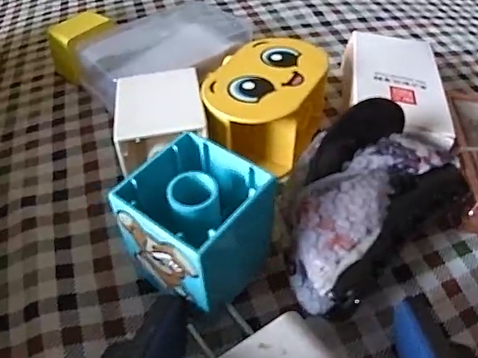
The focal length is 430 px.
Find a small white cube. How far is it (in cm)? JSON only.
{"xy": [157, 109], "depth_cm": 14.1}
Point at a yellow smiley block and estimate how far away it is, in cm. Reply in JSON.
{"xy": [266, 96], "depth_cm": 14.9}
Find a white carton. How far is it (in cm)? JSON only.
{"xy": [395, 75], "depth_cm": 17.6}
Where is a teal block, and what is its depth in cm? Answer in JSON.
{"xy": [197, 228], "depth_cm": 10.6}
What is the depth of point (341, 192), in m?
0.12
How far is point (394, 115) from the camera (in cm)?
13.5
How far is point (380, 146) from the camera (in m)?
0.14
